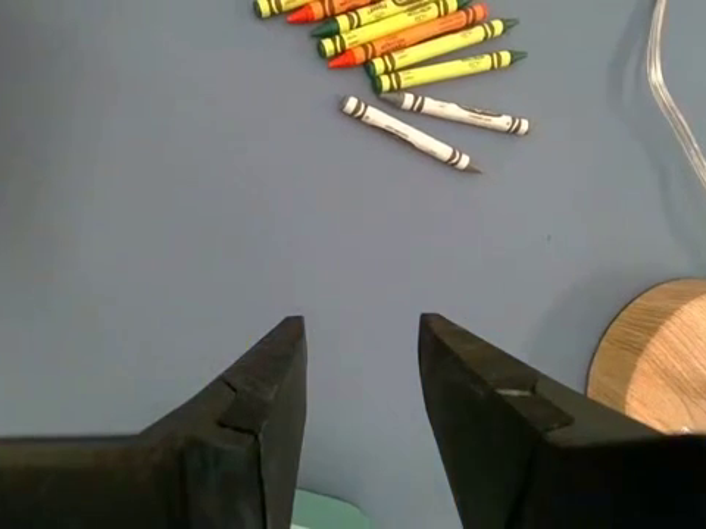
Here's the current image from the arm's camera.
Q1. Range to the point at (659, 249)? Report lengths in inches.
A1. 13.0 in.

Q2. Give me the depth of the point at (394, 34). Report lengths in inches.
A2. 9.8 in.

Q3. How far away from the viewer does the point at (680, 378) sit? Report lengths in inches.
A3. 12.3 in.

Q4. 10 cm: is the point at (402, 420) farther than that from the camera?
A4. Yep.

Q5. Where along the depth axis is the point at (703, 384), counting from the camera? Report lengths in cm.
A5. 31.7 cm.

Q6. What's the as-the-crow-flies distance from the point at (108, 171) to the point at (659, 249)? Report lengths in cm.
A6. 34.1 cm.

